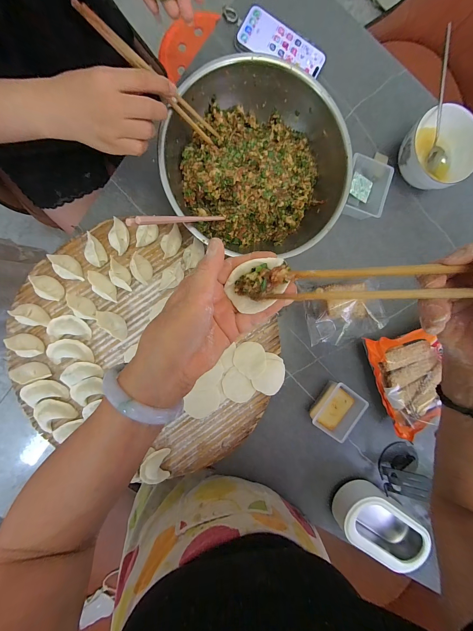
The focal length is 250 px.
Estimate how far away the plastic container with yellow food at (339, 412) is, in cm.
47.3
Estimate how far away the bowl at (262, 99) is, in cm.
39.2
